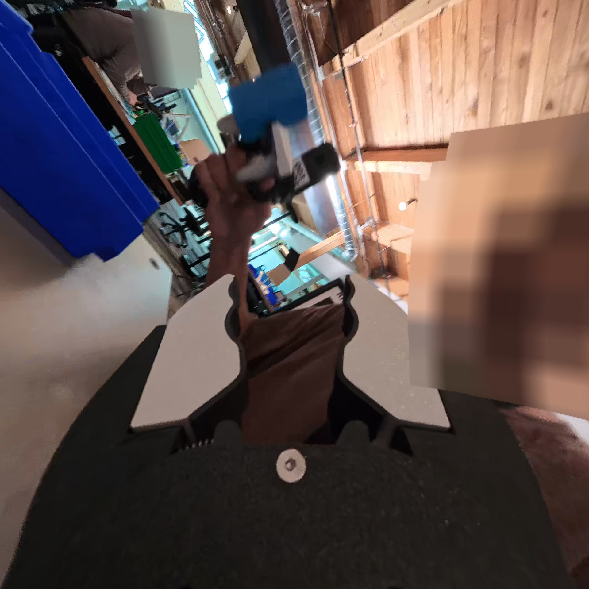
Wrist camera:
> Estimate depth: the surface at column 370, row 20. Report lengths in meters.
Around 2.760 m.
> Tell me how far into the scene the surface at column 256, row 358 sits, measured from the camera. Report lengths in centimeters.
Approximately 47.3 cm.
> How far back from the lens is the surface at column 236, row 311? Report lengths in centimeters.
Estimated at 10.1 cm.
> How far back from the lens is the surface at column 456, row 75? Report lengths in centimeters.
About 231.8 cm from the camera.
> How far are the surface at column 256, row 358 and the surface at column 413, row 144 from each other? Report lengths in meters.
Close to 3.718 m.
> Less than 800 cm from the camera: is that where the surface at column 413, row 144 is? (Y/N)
Y
